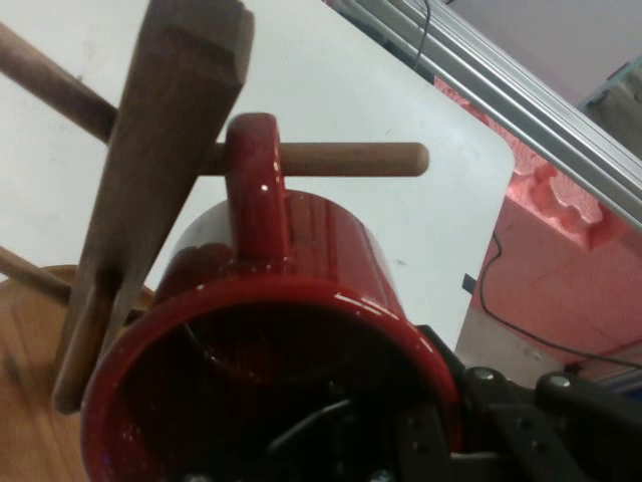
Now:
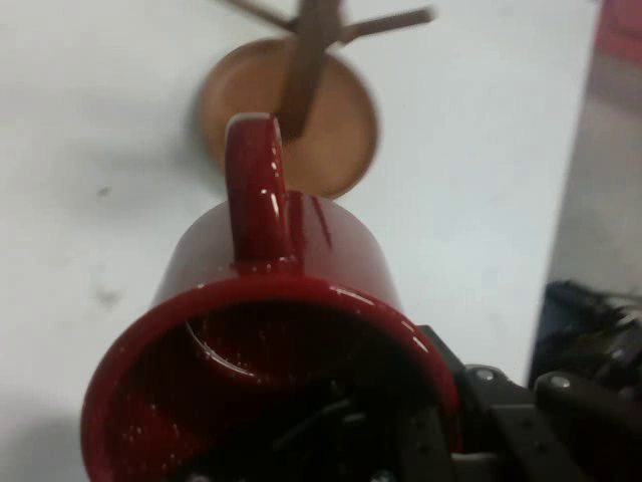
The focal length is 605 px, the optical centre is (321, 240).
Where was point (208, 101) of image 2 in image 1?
out of view
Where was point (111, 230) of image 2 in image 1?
out of view
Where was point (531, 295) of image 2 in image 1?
out of view
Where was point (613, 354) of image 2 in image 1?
out of view
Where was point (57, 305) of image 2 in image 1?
out of view
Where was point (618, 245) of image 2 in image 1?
out of view
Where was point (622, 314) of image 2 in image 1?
out of view
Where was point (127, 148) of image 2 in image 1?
out of view
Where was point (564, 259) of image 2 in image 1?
out of view
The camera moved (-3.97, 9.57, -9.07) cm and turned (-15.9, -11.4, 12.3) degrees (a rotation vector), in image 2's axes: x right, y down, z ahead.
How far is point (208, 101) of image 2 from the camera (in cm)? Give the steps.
Same point in image 1: out of view, so can't triangulate
Depth by eye ≈ 48.4 cm
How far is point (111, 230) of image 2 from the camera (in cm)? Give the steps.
Same point in image 1: out of view, so can't triangulate
Depth by eye ≈ 45.9 cm
